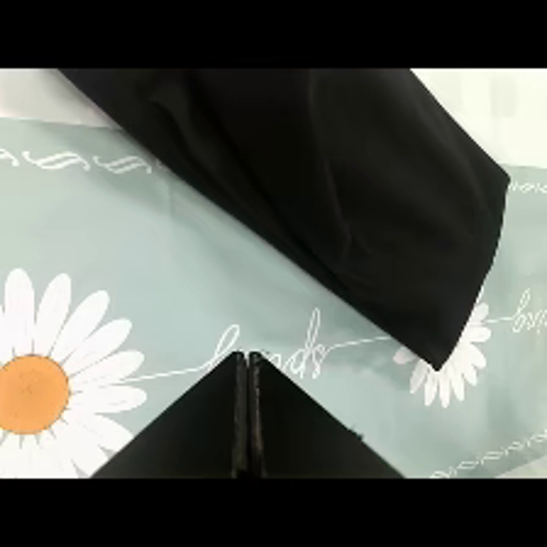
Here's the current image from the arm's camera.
how much farther the spot at pixel 540,372 is than the spot at pixel 18,89: 0.258 metres
camera depth of the spot at pixel 103,118: 0.310 metres
larger camera distance the spot at pixel 301,384 or the spot at pixel 426,286: the spot at pixel 426,286
the spot at pixel 321,157 observed depth: 0.380 metres
dist the spot at pixel 362,150 to the spot at pixel 426,286: 0.115 metres
